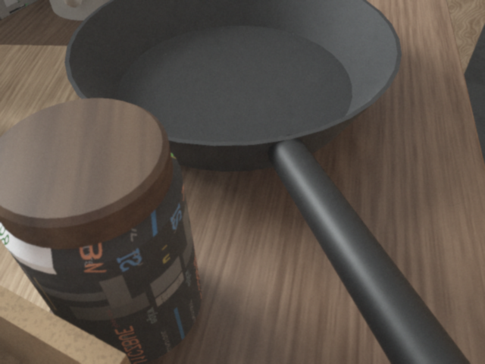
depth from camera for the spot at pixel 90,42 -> 34.2 cm.
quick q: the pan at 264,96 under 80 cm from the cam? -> Yes.
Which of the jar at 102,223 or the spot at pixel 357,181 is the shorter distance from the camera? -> The jar at 102,223.
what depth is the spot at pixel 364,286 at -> 16.6 cm.
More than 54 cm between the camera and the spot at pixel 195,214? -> No.
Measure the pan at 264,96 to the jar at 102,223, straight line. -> 23.0 cm.
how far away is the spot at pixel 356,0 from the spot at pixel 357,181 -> 17.0 cm.
